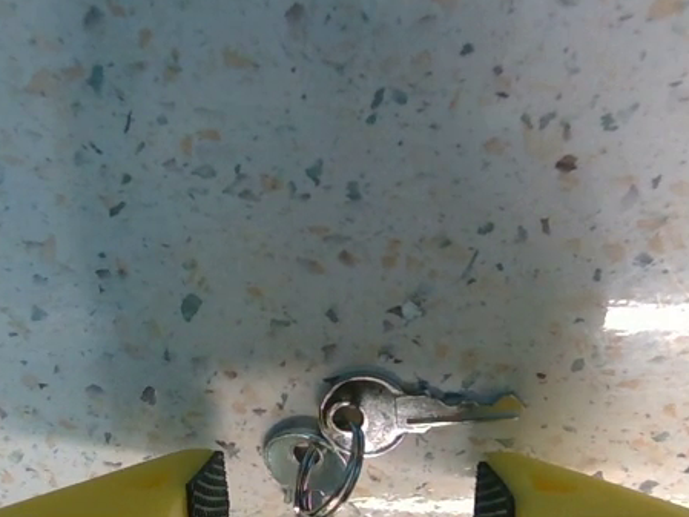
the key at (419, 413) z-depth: 4 in
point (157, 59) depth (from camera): 3 in
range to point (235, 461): 4 in
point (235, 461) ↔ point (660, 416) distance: 3 in
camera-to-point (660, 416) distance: 4 in
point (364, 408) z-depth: 4 in
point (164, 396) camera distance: 4 in
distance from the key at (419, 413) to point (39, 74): 3 in
